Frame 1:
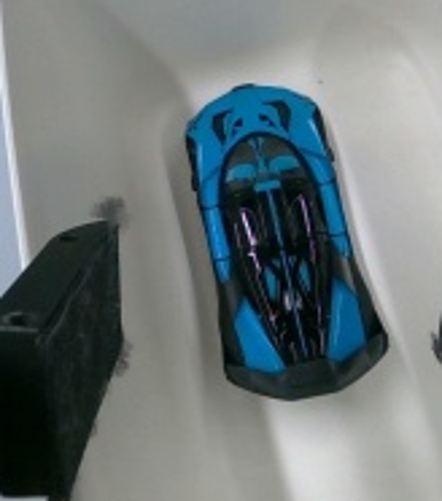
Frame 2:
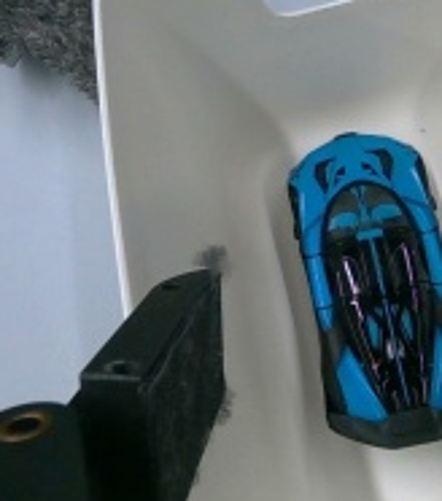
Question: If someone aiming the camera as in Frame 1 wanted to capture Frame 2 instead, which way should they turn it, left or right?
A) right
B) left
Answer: B

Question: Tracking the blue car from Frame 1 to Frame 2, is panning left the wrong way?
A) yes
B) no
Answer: A

